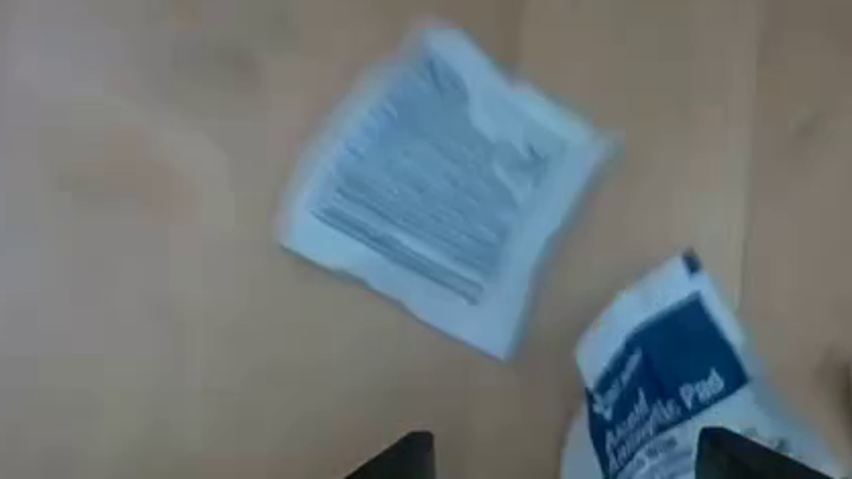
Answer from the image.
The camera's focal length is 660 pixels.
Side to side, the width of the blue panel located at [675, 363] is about 1.6 cm.
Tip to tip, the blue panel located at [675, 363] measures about 2.9 cm.
